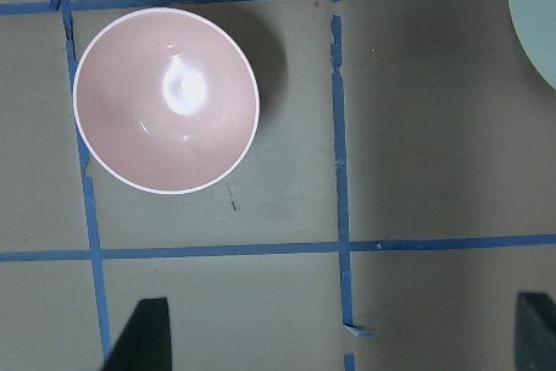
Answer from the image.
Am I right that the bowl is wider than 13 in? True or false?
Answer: False
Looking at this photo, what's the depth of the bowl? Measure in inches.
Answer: Around 20.0 in.
